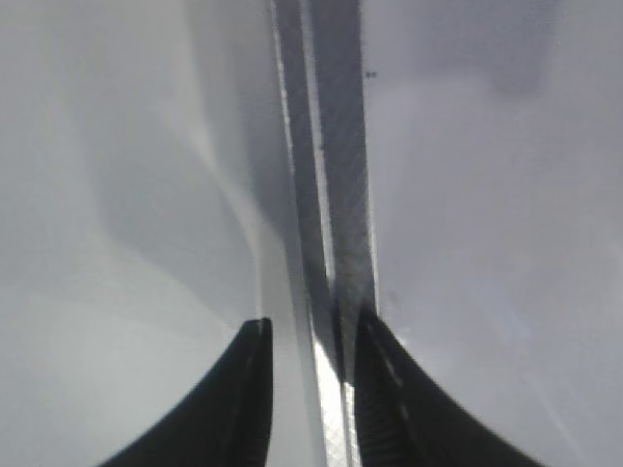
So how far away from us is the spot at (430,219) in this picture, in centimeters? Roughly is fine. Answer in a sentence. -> Looking through the camera, the spot at (430,219) is about 13 cm away.
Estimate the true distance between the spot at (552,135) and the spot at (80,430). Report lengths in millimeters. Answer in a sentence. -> The estimated distance from the spot at (80,430) to the spot at (552,135) is 167 mm.
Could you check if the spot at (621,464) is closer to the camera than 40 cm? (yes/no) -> yes
